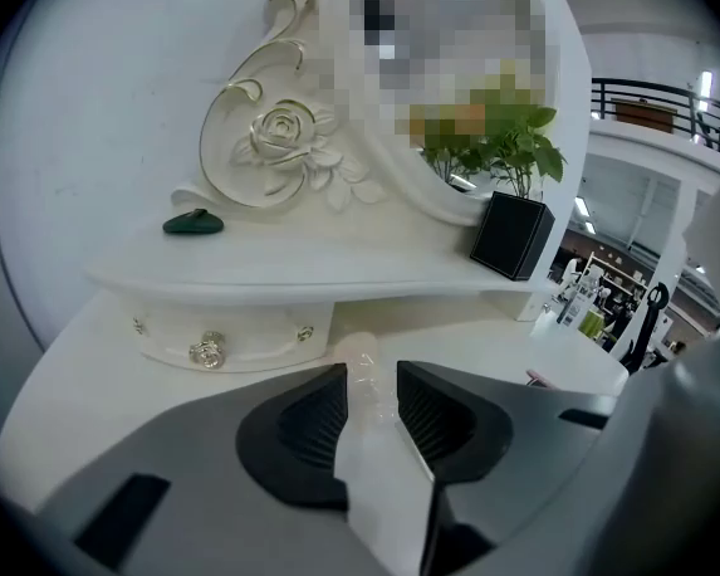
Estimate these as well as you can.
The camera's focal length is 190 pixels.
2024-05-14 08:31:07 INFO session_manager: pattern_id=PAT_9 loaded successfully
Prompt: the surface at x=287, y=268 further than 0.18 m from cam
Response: no

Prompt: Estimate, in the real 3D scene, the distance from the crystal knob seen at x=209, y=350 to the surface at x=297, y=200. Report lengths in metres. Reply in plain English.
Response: The distance of the crystal knob seen at x=209, y=350 from the surface at x=297, y=200 is about 0.164 m.

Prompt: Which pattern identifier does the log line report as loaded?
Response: The log line reports the pattern identifier PAT_9.

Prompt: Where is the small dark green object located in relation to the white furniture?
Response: On the raised white shelf

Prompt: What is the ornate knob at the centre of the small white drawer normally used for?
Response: It is normally used for pulling the drawer open and pushing it closed.

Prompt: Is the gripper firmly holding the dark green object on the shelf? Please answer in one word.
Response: No

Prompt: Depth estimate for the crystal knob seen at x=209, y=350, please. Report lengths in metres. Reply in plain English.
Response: Seen from the camera, the crystal knob seen at x=209, y=350 lies at a depth of 0.101 m.

